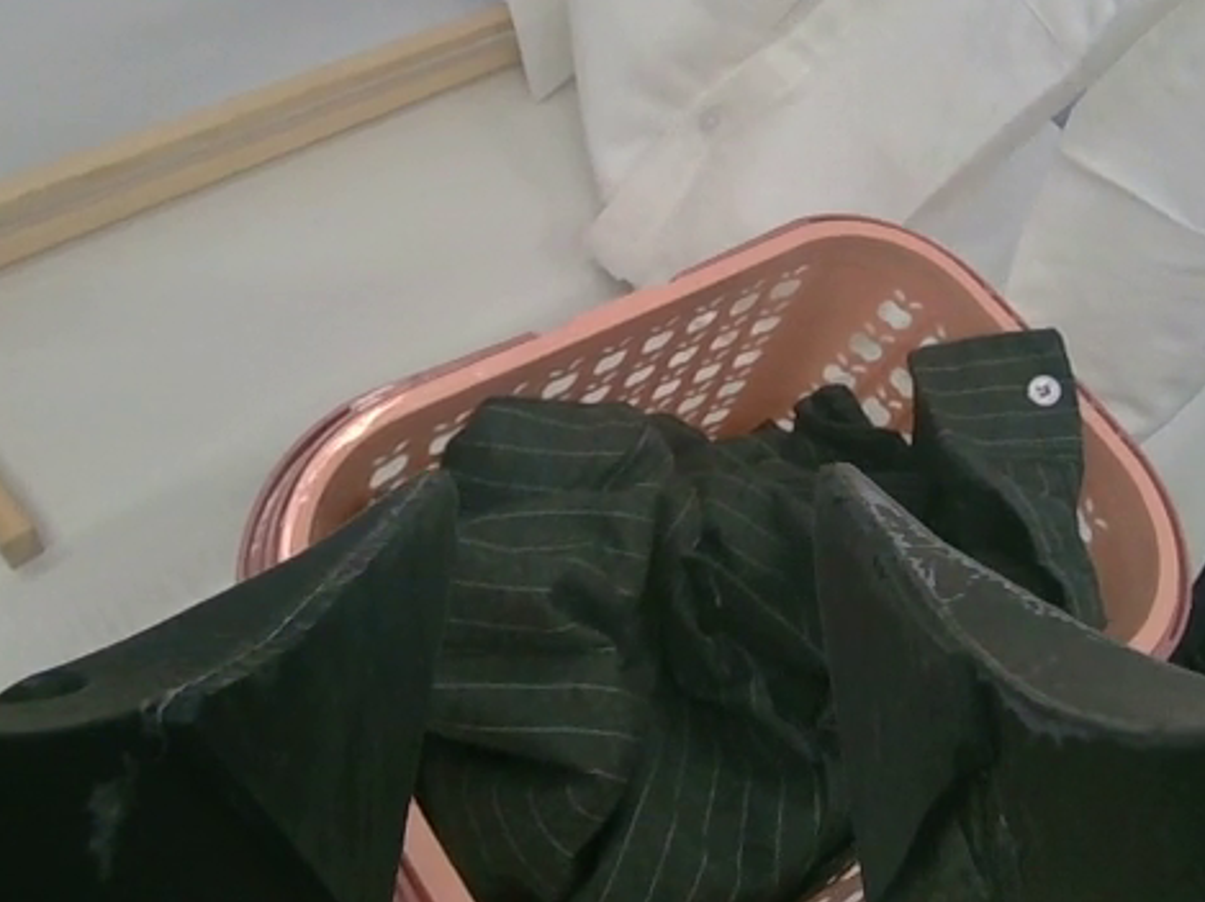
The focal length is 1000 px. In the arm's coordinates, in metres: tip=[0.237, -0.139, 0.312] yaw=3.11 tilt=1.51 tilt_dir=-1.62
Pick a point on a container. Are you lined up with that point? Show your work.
Container: pixel (826, 299)
Where the gripper would land, going straight down: (394, 866)
Error right in the image ~ 0.129 m
Error up in the image ~ 0.200 m
Image right, in the arm's axes = (cos(yaw), sin(yaw)) = (cos(3.11), sin(3.11)) = (-1.000, 0.032)
Image up, in the arm's axes = (-sin(yaw), cos(yaw)) = (-0.032, -1.000)
Move = error right * image right + error up * image up = 0.129 * (-1.000, 0.032) + 0.200 * (-0.032, -1.000) = (-0.135, -0.196) m
Goal = tip + move = (0.237, -0.139) + (-0.135, -0.196) = (0.102, -0.335) m
Length of the move = sqrt((-0.135)**2 + (-0.196)**2) = 0.238 m
Lined up (within 0.02 m)? 0.238 >= 0.02, so no
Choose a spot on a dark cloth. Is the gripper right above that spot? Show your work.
Dark cloth: pixel (633, 767)
Where the gripper would land, going straight down: (394, 866)
Error right in the image ~ 0.052 m
Error up in the image ~ 0.007 m
Image right, in the arm's axes = (cos(yaw), sin(yaw)) = (cos(3.11), sin(3.11)) = (-1.000, 0.032)
Image up, in the arm's axes = (-sin(yaw), cos(yaw)) = (-0.032, -1.000)
Move = error right * image right + error up * image up = 0.052 * (-1.000, 0.032) + 0.007 * (-0.032, -1.000) = (-0.052, -0.005) m
Goal = tip + move = (0.237, -0.139) + (-0.052, -0.005) = (0.185, -0.144) m
Length of the move = sqrt((-0.052)**2 + (-0.005)**2) = 0.052 m
Lined up (within 0.02 m)? 0.052 >= 0.02, so no
